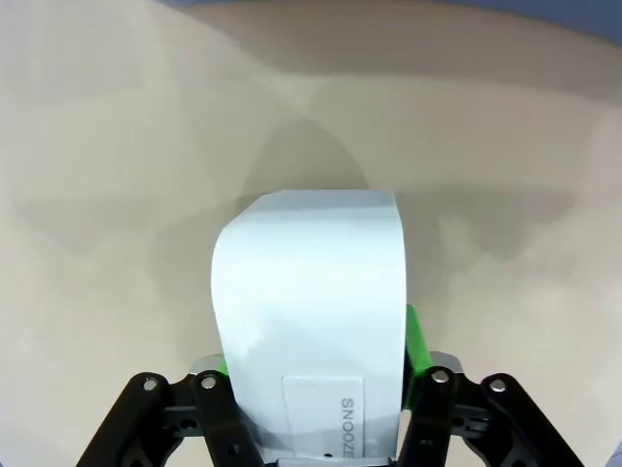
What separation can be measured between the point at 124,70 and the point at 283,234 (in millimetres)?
104

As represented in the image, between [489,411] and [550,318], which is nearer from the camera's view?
[489,411]

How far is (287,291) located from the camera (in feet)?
0.28

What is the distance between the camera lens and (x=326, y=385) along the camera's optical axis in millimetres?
91

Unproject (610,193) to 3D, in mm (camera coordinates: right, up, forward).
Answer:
(141, 19, 138)

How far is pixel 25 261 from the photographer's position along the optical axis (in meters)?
0.16

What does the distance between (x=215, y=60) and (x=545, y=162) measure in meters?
0.14

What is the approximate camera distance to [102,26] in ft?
0.41

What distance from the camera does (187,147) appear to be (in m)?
0.14

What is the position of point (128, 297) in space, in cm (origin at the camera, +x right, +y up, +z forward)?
(-8.4, -2.9, 15.9)

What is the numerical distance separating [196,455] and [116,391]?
0.198 ft

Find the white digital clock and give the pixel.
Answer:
(312, 323)

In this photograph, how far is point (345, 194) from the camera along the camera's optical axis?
0.390 ft

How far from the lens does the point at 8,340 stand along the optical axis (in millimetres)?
173

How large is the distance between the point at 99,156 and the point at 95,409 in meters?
0.15

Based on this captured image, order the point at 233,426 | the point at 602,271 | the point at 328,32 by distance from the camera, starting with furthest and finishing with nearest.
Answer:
the point at 602,271 → the point at 328,32 → the point at 233,426

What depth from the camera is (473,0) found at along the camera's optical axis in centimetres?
11.5

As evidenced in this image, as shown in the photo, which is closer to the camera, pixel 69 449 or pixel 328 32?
pixel 328 32
